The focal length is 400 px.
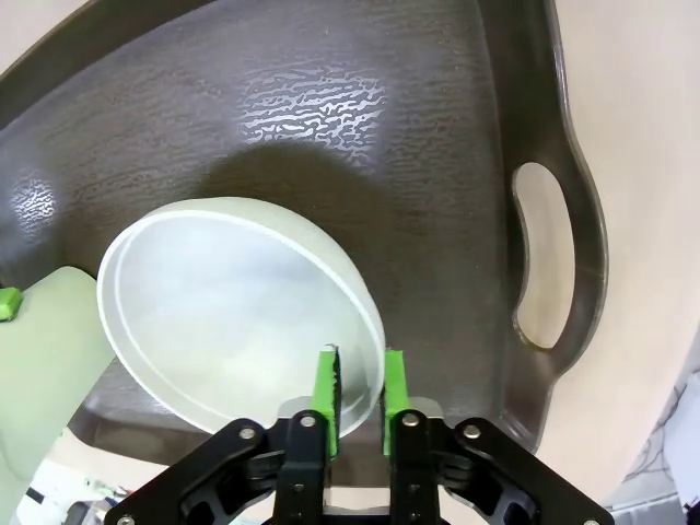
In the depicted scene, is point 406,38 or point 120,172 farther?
point 120,172

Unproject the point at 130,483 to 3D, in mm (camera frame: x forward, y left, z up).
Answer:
(394, 277, -267)

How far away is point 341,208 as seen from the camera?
0.159 metres

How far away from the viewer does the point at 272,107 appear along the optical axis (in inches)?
5.51

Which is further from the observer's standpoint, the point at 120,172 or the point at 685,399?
the point at 685,399

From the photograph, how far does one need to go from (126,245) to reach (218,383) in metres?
0.078

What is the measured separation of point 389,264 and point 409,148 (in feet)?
0.167

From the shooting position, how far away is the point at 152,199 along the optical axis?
168 mm

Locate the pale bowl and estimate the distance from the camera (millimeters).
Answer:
(220, 307), 163 millimeters

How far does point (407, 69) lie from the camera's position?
0.127 metres

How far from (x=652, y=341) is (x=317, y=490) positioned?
20.3 centimetres

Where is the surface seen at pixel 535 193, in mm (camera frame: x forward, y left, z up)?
(144, -73, 31)

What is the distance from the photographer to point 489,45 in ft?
0.380

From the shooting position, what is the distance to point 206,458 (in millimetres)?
87

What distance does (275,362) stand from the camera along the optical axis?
6.73 inches

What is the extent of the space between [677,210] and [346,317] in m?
0.159

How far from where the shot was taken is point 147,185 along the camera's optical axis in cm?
16.4

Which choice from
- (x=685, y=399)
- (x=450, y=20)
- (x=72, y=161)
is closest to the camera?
(x=450, y=20)
